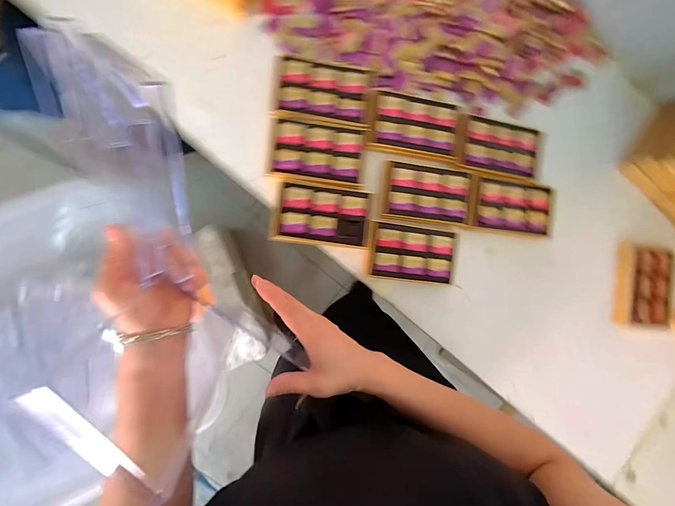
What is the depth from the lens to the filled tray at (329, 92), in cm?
55.9
